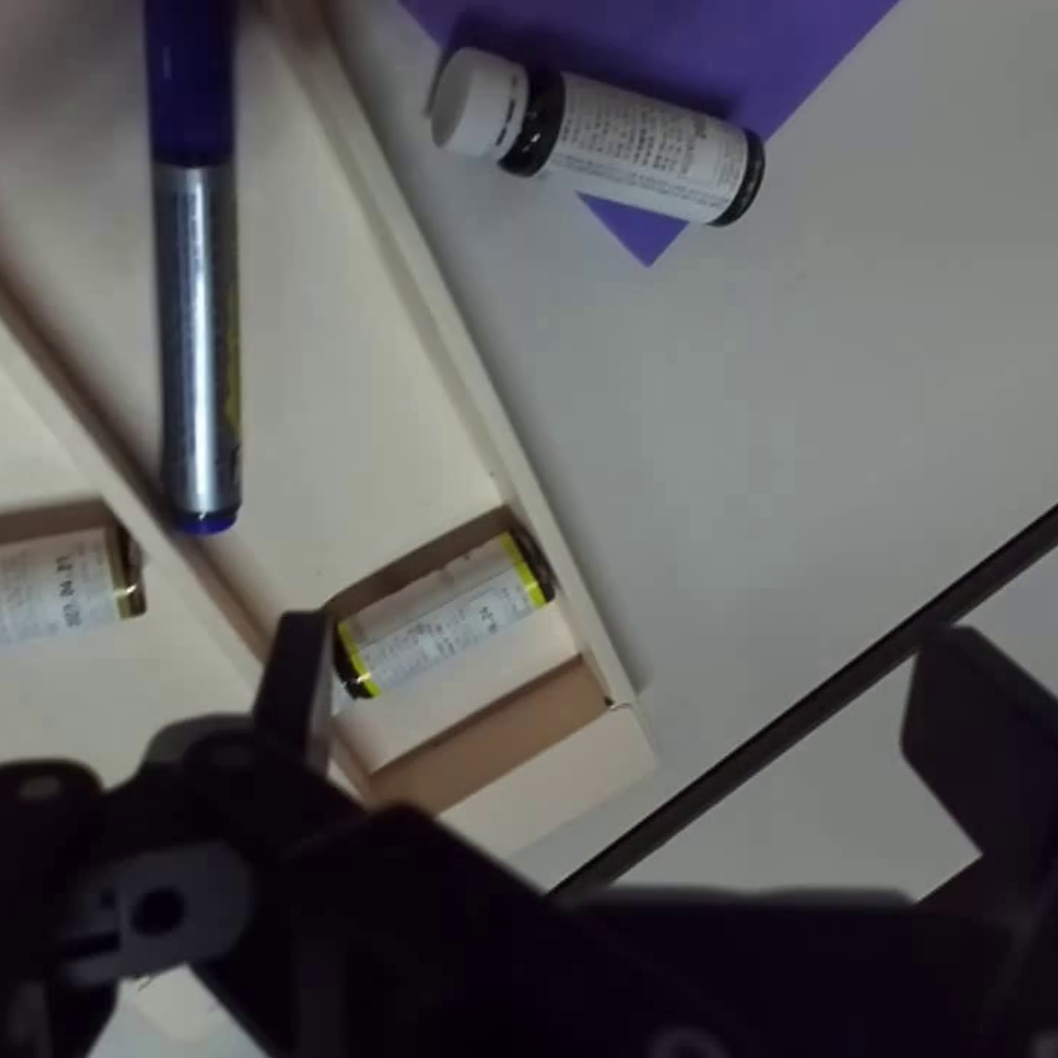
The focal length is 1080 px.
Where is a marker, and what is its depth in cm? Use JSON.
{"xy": [194, 325], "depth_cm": 24.2}
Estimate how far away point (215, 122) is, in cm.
22.2
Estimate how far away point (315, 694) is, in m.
0.133
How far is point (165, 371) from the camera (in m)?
0.250
